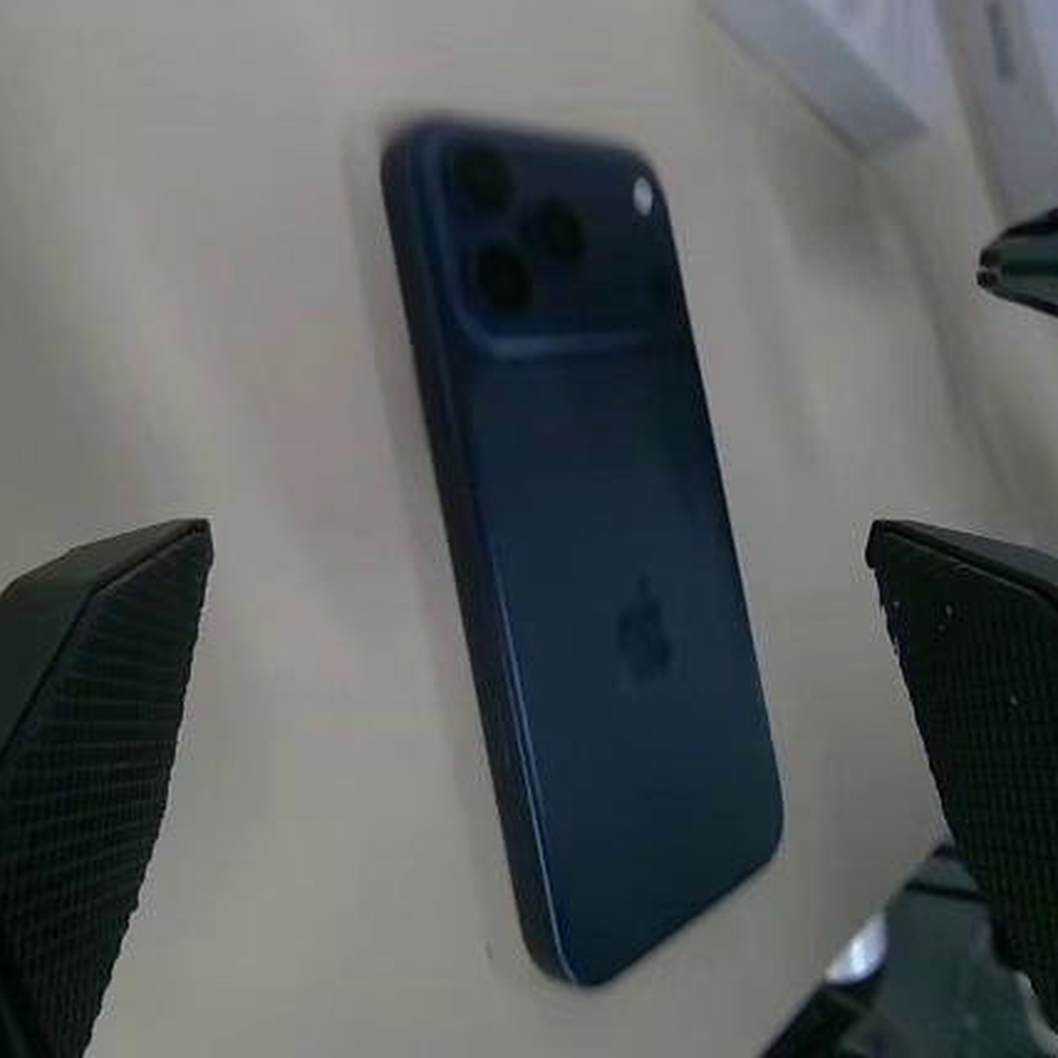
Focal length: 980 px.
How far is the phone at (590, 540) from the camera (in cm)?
19.9
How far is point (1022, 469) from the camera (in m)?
0.365
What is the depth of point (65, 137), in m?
0.144
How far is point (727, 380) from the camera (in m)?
0.251
